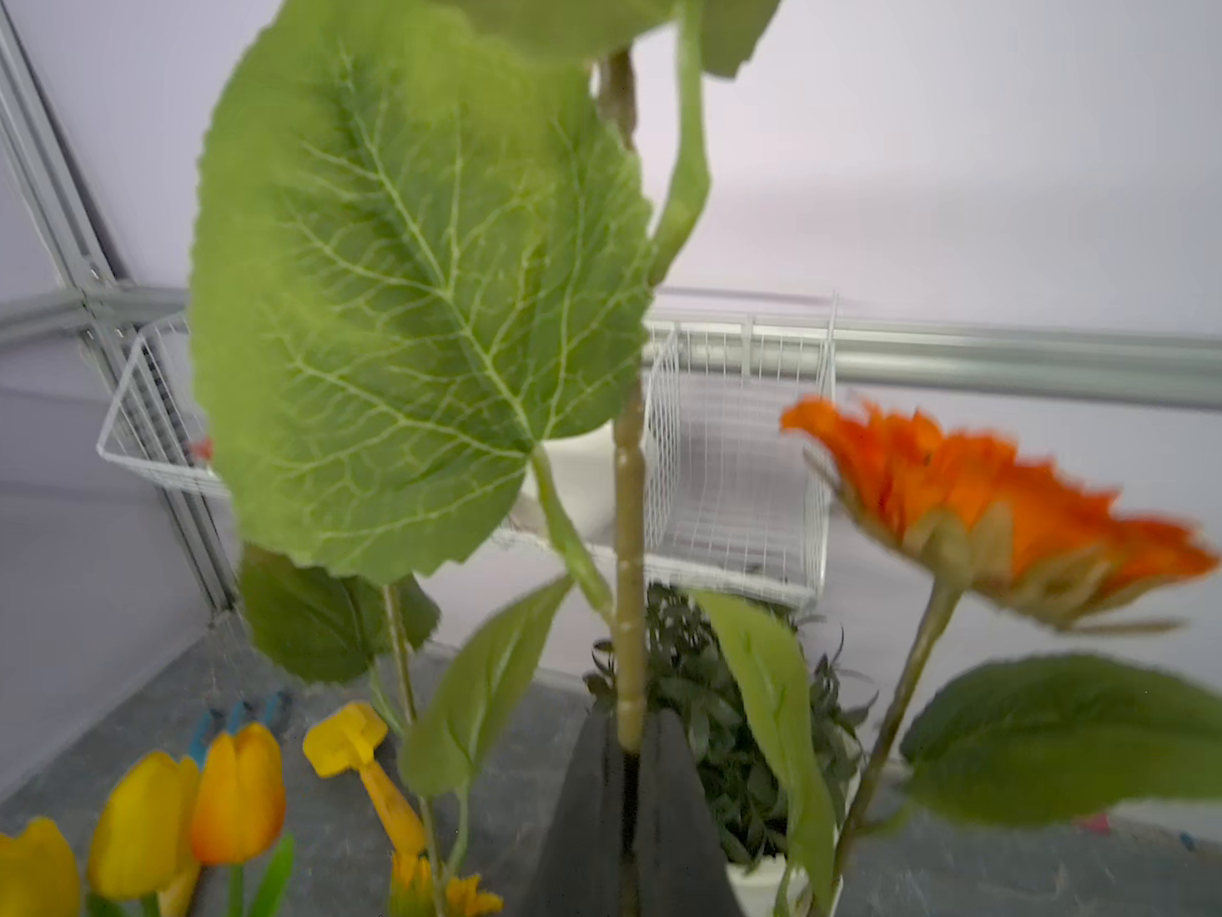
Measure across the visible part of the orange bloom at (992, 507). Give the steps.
True size: about 3.2 cm
Opposite edges: (956, 587), (1018, 453)
Size in the image = sqrt((1018 - 956)^2 + (587 - 453)^2) = 148 px
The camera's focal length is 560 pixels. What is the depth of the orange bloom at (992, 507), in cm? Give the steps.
Distance = focal length * true size / size in the image = 560 * 3.2 / 148 = 12.1 cm
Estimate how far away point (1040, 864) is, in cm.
46.1
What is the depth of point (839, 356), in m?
0.38
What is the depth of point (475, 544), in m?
0.08
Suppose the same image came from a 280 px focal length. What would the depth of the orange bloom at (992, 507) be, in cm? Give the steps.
Distance = focal length * true size / size in the image = 280 * 3.2 / 148 = 6.1 cm
